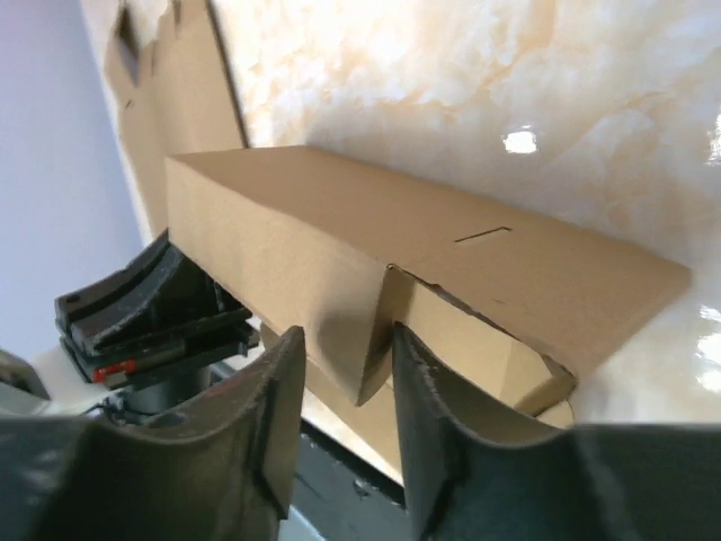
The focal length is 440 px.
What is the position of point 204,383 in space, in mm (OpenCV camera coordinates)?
(-100, 70, 281)

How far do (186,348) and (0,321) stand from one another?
1.917 feet

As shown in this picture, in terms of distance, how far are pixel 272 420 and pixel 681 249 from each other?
0.486 feet

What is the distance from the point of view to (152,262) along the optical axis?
10.06 inches

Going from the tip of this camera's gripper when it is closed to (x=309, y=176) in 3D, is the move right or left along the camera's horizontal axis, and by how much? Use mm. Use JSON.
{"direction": "left", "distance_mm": 21}

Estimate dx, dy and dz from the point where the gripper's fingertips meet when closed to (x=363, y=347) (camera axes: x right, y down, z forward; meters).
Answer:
(0.005, 0.002, -0.014)

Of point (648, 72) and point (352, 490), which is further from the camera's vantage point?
point (352, 490)

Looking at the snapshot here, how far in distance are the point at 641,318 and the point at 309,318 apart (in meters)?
0.10

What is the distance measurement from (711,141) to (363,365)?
0.13 metres

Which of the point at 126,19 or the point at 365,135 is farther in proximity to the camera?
the point at 126,19

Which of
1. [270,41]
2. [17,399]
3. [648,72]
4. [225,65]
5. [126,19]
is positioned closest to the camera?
[648,72]

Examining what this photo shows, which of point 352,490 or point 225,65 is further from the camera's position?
point 352,490

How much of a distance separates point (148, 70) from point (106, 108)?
0.945 feet

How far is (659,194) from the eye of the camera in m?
0.15

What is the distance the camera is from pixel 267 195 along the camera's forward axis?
0.585ft

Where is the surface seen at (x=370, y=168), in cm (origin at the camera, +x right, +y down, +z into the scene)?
(0.5, -5.7, 23.9)

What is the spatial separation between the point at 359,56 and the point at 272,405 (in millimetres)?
210

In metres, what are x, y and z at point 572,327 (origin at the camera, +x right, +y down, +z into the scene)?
(0.053, 0.013, 0.109)

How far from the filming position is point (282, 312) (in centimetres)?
16.7

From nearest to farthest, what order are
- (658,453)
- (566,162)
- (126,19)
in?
(658,453), (566,162), (126,19)

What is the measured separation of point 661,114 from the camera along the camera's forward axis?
14.2cm

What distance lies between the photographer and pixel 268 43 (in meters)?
0.29

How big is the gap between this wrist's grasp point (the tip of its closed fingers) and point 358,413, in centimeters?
19.2

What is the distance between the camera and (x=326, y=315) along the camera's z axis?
0.15m

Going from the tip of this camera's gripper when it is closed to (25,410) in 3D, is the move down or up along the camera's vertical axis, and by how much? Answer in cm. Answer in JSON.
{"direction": "down", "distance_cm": 4.5}

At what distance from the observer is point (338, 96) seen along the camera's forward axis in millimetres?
258

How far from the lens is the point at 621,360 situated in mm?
174
